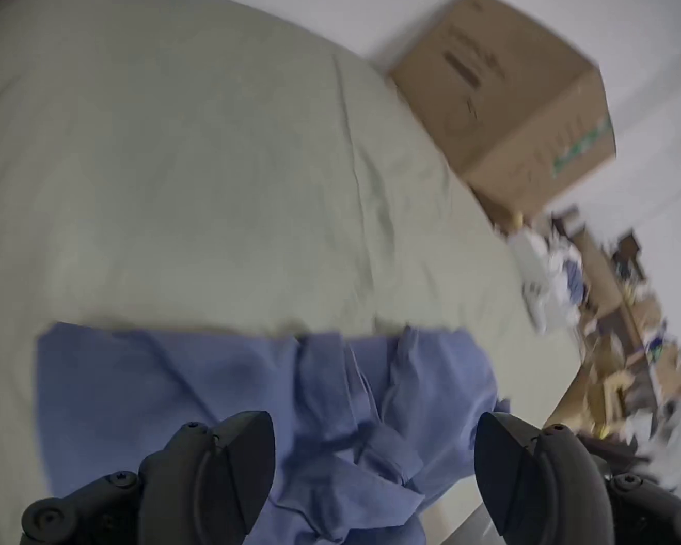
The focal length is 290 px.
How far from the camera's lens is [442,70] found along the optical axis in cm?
76.0

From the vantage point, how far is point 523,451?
6.3cm

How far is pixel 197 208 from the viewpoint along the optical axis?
0.227 m

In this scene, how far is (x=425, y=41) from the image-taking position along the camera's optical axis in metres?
0.814

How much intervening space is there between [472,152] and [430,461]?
73.6 centimetres

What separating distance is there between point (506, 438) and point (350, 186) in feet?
1.116

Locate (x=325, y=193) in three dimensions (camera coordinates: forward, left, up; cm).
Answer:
(33.2, 1.9, 9.0)

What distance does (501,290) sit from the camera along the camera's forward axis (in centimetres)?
51.7

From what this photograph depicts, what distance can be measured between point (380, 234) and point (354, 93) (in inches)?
16.38

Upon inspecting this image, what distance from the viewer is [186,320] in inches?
7.14

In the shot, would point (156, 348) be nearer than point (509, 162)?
Yes

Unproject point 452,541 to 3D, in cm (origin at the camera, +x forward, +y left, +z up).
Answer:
(19.3, -10.1, -26.8)

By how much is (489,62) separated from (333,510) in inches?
38.88

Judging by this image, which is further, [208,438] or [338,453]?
[338,453]

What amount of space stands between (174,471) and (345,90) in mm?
667

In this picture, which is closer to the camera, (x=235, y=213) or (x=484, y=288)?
(x=235, y=213)

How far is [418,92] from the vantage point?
33.04 inches

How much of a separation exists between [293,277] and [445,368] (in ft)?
0.523

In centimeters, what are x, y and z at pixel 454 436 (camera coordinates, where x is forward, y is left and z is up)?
(21.1, -9.4, -14.0)

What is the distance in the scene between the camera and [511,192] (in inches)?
32.18

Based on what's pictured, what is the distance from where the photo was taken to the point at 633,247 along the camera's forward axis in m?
1.748

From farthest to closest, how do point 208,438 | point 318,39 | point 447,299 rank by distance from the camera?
point 318,39, point 447,299, point 208,438

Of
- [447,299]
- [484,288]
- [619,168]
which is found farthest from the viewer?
[619,168]
